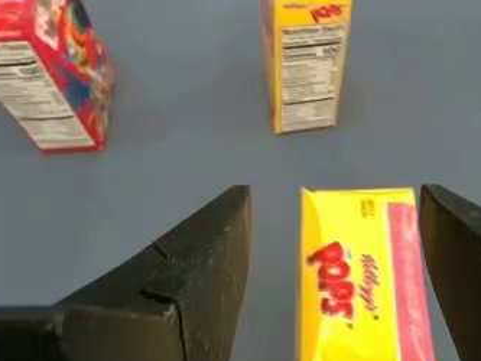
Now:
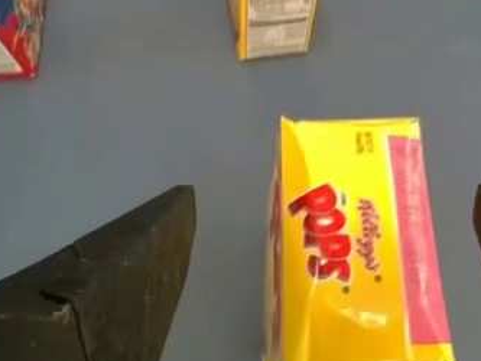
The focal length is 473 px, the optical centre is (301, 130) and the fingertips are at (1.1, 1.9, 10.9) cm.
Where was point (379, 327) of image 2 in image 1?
[376, 357]
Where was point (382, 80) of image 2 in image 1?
[400, 149]
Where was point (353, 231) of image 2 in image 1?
[356, 279]
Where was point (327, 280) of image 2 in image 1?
[335, 318]
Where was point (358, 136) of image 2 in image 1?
[363, 203]
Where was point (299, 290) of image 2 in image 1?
[313, 326]
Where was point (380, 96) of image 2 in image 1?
[398, 164]
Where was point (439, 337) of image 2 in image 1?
out of view
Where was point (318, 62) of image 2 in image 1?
[344, 134]
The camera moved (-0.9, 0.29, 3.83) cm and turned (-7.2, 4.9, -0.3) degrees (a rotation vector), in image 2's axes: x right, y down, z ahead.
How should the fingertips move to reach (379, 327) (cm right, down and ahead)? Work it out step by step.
In image 1: (376, 357)
Lens distortion: small
Without the rotation = (376, 357) rotated by (7.2, -4.9, 0.3) degrees = (331, 286)
Disparity in x = 331 - 379 = -48 px
Pixels from centre = 331 - 301 = 30 px
Depth = (focal length · move right - pixels from centre · move ahead) / disparity = (473 · (-0.9) - 30 · 3.83) / (-48) = (-425.7 - 114.9) / (-48) = -540.6 / (-48) = 11.3 cm
Right of the camera = (x - centre x) · depth / focal length = (379 - 301) · 11.3 / 473 = 1.9 cm
Down from the camera = (y - centre y) · depth / focal length = (327 - 130) · 11.3 / 473 = 4.7 cm
Offset = (right, down, depth) - fingertips = (1.9, 4.7, 11.3) - (1.1, 1.9, 10.9) = (0.8, 2.8, 0.4) cm
Would closing now pinch that exact spot? no
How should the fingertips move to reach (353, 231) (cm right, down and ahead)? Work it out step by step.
In image 1: (356, 279)
Lens distortion: small
Without the rotation = (356, 279) rotated by (7.2, -4.9, 0.3) degrees = (314, 215)
Disparity in x = 314 - 353 = -39 px
Pixels from centre = 314 - 301 = 13 px
Depth = (focal length · move right - pixels from centre · move ahead) / disparity = (473 · (-0.9) - 13 · 3.83) / (-39) = (-425.7 - 49.79) / (-39) = -475.49 / (-39) = 12.2 cm
Right of the camera = (x - centre x) · depth / focal length = (353 - 301) · 12.2 / 473 = 1.3 cm
Down from the camera = (y - centre y) · depth / focal length = (231 - 130) · 12.2 / 473 = 2.6 cm
Offset = (right, down, depth) - fingertips = (1.3, 2.6, 12.2) - (1.1, 1.9, 10.9) = (0.2, 0.7, 1.3) cm
Would closing now pinch that exact spot? maybe
